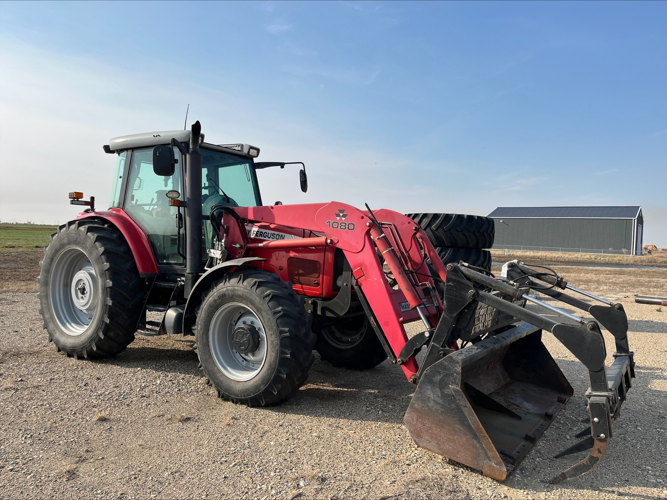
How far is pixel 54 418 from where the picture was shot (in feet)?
13.1

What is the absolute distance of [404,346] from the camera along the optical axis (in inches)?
150

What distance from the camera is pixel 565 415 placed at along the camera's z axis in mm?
4293

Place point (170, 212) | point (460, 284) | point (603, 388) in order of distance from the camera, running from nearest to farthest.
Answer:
point (603, 388) → point (460, 284) → point (170, 212)

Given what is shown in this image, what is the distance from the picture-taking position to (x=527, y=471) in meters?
3.26

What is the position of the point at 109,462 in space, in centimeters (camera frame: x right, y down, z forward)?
(-153, 145, 326)

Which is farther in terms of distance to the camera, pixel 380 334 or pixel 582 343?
pixel 380 334

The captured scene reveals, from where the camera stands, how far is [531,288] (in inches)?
154

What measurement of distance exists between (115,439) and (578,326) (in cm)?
340

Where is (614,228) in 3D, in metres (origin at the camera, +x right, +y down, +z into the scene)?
(22.92, -1.77, 38.97)

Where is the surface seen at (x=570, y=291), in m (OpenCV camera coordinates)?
(7.01, 1.24, 14.18)

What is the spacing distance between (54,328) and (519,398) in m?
5.39

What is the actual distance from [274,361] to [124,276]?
94.0 inches

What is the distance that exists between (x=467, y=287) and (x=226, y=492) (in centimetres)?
210

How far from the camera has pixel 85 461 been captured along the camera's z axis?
3.28 meters

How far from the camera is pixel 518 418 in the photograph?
12.8 ft

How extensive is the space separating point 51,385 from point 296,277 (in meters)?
2.67

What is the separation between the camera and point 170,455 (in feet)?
11.0

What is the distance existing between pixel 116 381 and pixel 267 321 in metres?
2.03

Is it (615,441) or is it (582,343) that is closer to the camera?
(582,343)

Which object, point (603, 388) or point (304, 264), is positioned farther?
point (304, 264)

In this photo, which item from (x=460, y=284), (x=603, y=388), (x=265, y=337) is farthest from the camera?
(x=265, y=337)

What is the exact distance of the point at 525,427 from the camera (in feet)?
12.3
